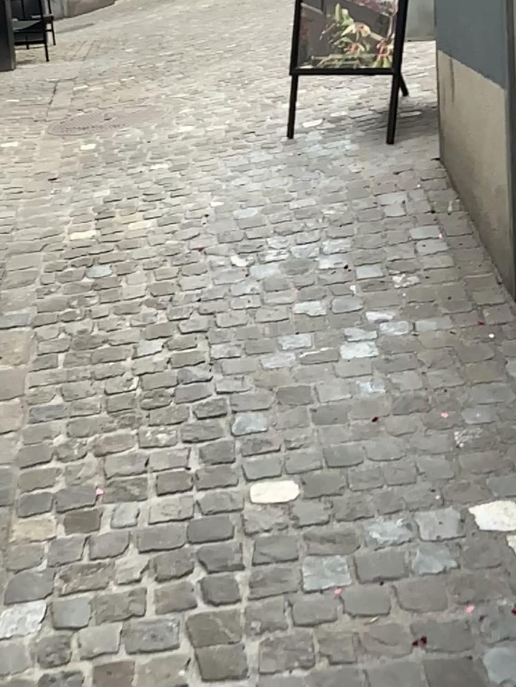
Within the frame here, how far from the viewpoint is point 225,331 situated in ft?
11.1

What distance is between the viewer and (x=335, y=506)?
2.54 meters

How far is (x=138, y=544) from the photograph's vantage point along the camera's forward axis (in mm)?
2488

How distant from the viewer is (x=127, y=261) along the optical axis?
3965mm

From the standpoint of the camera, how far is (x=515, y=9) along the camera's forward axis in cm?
313

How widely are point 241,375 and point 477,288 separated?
792mm

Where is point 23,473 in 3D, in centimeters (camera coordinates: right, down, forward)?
(-56, 31, 278)

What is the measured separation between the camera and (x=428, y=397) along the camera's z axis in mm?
2922

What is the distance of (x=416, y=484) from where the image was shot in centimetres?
258

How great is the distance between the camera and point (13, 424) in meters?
3.00

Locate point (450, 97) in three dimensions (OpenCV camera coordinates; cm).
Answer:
(65, -84, 393)

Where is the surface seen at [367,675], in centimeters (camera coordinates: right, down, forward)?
(19, 57, 207)

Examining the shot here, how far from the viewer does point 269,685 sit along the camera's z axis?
2.07 m
